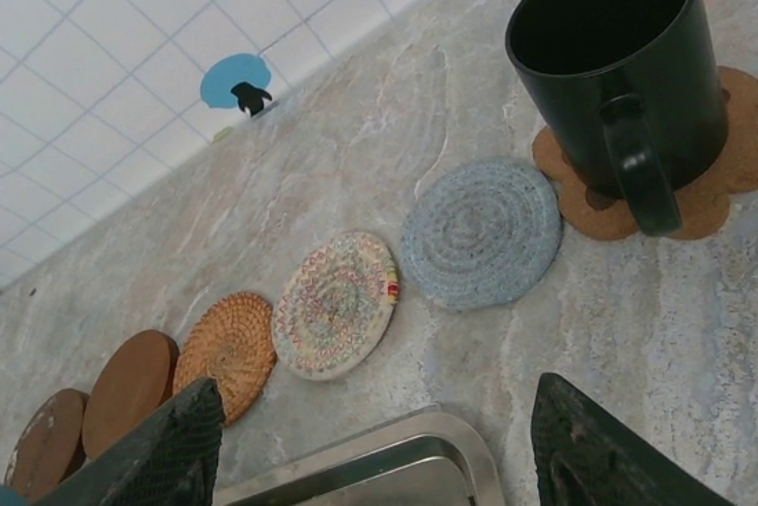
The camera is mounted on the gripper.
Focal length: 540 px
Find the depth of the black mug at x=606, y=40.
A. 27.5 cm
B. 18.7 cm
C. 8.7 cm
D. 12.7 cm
A.
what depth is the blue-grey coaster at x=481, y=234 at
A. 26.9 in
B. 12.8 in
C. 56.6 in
B.
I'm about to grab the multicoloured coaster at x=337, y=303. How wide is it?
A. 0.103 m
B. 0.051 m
A.
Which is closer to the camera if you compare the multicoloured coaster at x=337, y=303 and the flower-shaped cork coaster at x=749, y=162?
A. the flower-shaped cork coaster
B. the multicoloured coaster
A.
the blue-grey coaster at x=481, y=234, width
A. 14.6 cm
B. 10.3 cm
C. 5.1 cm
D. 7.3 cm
B.
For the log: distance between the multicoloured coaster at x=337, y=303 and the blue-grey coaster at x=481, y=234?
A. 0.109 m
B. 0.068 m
A.
